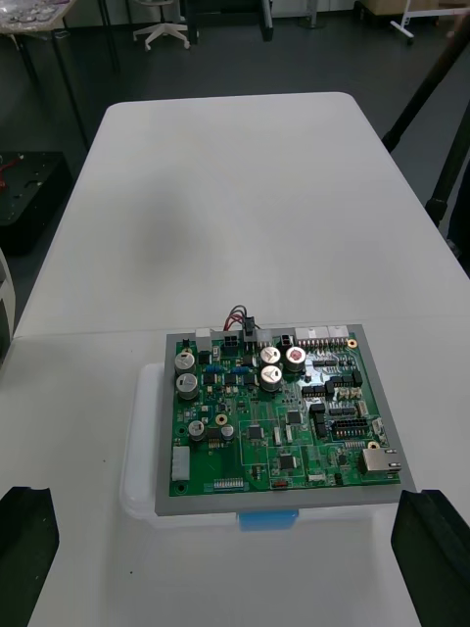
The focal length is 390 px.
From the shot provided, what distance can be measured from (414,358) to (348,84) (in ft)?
11.452

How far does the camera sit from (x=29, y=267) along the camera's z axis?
178.7 centimetres

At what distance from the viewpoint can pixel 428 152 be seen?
8.284 ft

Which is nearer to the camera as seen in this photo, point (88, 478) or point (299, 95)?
point (88, 478)

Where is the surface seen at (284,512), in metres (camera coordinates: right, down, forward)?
(0.042, 0.153, 0.295)

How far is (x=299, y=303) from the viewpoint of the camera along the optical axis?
1.932 feet

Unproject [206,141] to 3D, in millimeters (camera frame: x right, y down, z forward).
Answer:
(-59, -437, 969)

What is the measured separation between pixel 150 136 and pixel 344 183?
52.0cm

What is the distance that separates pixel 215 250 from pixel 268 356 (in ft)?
1.241

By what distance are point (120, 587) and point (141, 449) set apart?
0.479ft

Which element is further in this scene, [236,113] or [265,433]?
[236,113]

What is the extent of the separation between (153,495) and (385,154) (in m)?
0.905

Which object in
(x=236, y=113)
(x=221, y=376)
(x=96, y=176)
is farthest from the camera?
(x=236, y=113)

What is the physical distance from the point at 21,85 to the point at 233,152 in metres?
3.371

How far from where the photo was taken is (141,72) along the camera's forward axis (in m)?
3.494

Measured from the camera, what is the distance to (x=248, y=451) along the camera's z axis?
304 mm

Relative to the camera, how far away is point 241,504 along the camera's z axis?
11.00 inches

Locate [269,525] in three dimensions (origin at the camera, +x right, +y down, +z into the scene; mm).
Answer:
(37, 194, 351)

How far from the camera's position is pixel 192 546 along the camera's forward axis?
15.01 inches

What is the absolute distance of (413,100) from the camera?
1.149 m

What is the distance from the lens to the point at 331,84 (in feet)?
10.683

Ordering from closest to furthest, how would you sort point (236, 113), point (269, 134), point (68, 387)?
1. point (68, 387)
2. point (269, 134)
3. point (236, 113)

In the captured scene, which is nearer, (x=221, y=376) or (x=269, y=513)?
(x=269, y=513)
